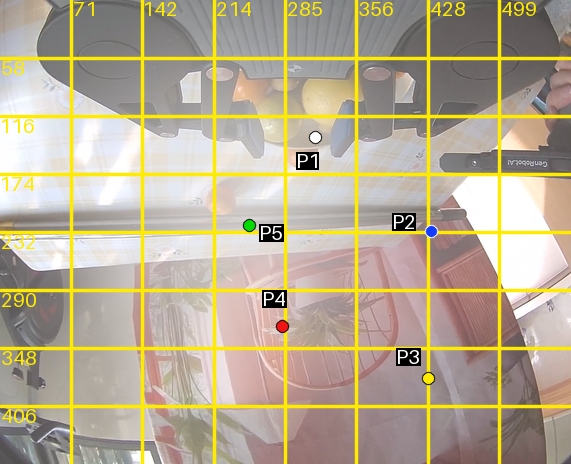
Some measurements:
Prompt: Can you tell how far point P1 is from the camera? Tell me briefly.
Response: About 279 millimetres.

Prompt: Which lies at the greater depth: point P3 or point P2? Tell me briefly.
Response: Point P2 is farther.

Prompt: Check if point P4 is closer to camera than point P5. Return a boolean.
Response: False

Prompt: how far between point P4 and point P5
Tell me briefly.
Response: The distance is about 446 millimetres.

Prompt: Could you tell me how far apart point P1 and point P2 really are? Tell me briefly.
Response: Around 604 millimetres.

